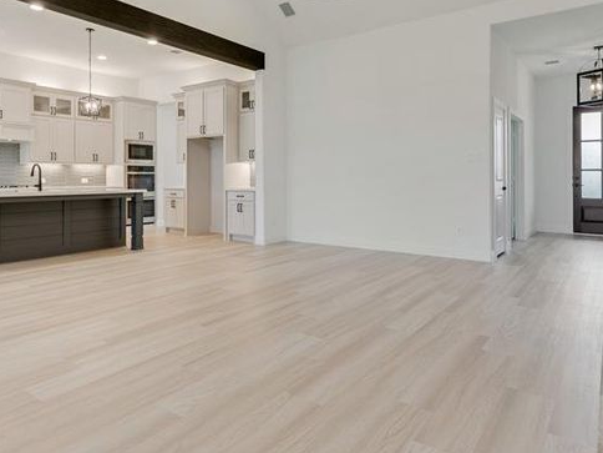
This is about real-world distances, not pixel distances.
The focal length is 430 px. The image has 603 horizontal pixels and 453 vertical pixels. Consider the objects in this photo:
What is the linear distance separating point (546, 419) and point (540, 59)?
6.82 m

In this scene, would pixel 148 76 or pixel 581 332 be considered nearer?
pixel 581 332

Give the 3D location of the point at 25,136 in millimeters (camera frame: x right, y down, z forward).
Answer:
(-4981, -1639, 7301)

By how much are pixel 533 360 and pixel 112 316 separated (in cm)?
291

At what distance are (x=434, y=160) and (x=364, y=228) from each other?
1.47 meters

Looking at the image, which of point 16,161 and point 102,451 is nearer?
point 102,451

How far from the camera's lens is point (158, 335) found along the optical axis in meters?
3.01

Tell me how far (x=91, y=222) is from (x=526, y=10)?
257 inches

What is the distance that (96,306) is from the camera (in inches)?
143

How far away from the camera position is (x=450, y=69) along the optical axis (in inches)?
220

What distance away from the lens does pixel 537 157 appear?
881 cm

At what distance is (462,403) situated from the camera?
7.36ft

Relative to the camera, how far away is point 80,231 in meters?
6.19

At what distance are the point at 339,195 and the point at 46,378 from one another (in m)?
5.04

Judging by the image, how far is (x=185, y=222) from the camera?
8335 millimetres

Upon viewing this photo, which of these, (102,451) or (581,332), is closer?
(102,451)

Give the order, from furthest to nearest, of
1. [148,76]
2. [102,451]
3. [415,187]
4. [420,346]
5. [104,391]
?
[148,76] > [415,187] > [420,346] > [104,391] > [102,451]

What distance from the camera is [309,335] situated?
306 cm

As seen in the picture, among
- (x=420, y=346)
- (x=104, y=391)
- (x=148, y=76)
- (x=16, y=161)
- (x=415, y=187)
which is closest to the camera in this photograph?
(x=104, y=391)

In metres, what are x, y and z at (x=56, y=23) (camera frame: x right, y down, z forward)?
(-3.61, -2.99, 5.77)

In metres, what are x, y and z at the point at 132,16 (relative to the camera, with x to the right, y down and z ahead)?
(-2.12, -2.62, 4.94)

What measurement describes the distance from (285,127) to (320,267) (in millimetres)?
3067

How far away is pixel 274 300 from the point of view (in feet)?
12.7
